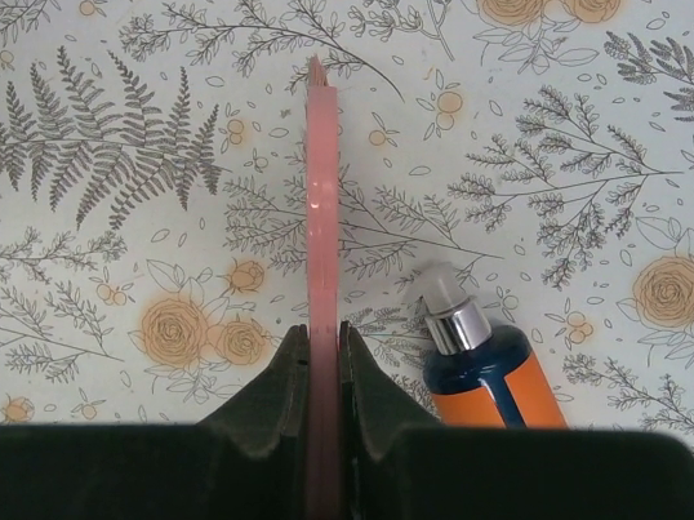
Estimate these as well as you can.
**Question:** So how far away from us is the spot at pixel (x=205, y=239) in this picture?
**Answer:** Roughly 28.9 centimeters.

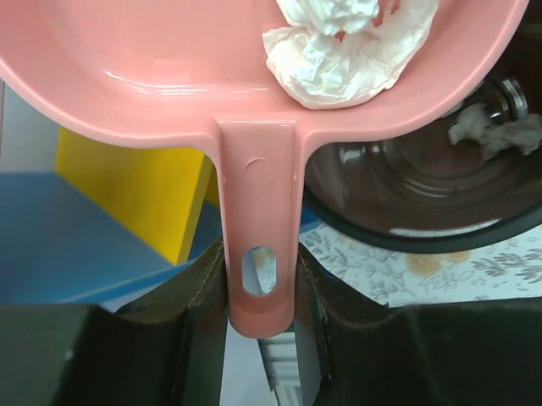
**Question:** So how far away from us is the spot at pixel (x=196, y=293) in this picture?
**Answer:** Roughly 8.4 centimeters.

